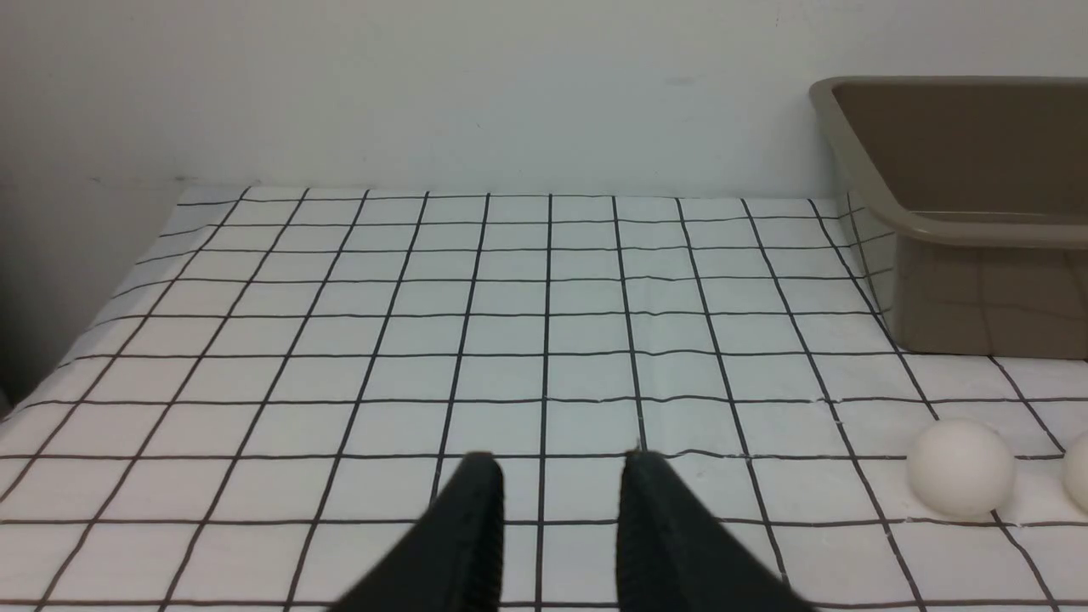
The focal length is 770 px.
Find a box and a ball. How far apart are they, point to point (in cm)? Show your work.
Box: pixel (876, 204), depth ≈ 40.6 cm
Ball: pixel (960, 467), depth ≈ 32.9 cm
Offset across the image ≈ 12.4 cm
Depth offset = 40.6 − 32.9 = 7.7 cm
Distance = √(offset across the image² + depth offset²) = √(12.4² + 7.7²) = 14.6 cm
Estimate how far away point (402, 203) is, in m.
0.554
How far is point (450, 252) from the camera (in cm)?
49.9
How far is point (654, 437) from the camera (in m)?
0.358
